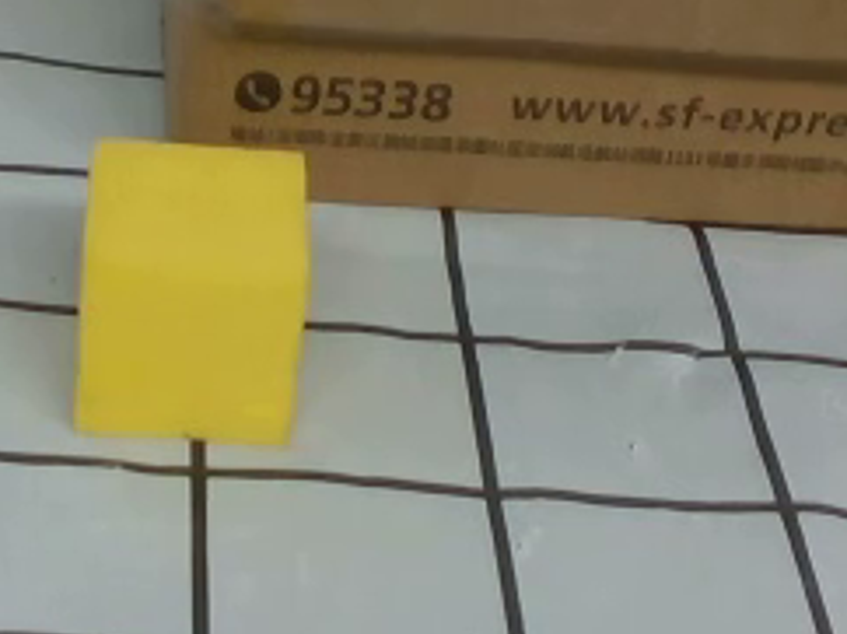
true width of the yellow cube located at (194, 257) (meters)	0.035
